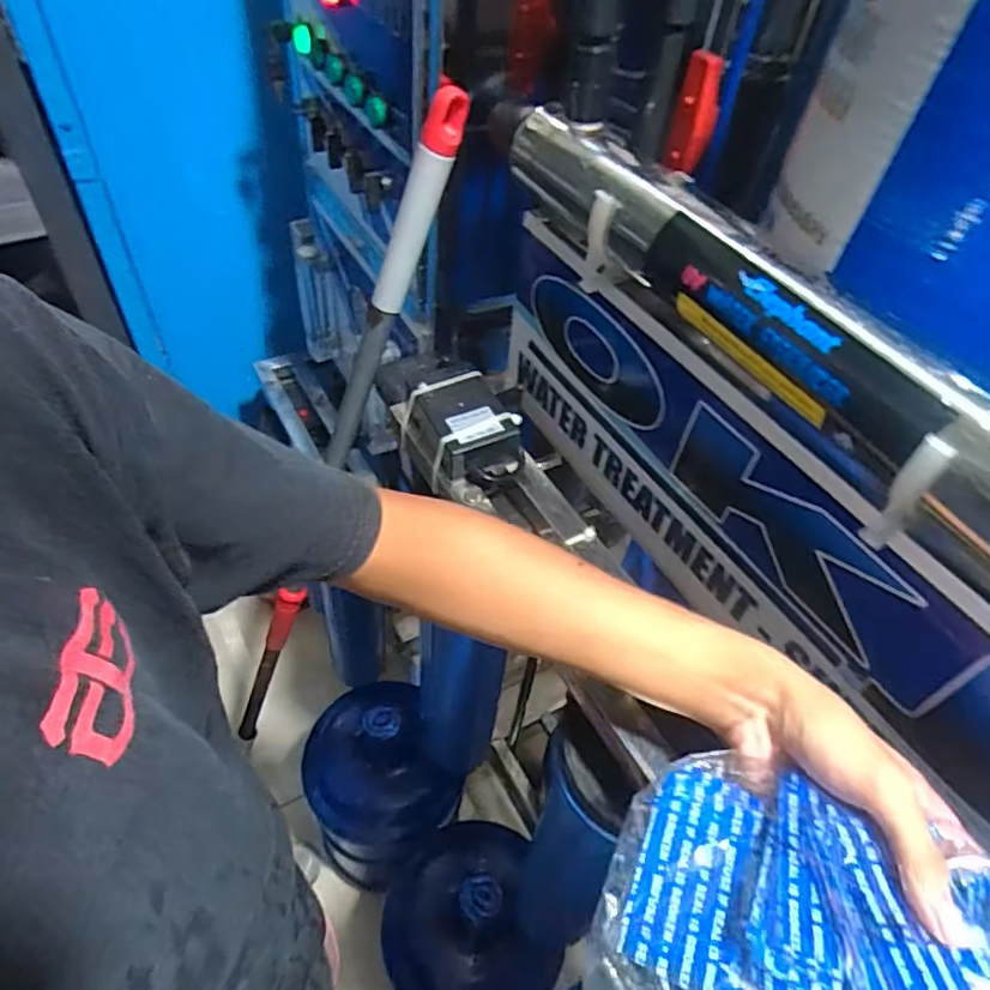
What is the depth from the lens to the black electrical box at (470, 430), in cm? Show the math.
Edge pixels: (403, 429), (521, 429)
True span across the line of sight ~ 9.7 cm
Span in the image = 521 - 403 = 118 px
Focal length ~ 680 px
Depth = focal length * true span / span in the image = 680 * 9.7 / 118 = 55.9 cm
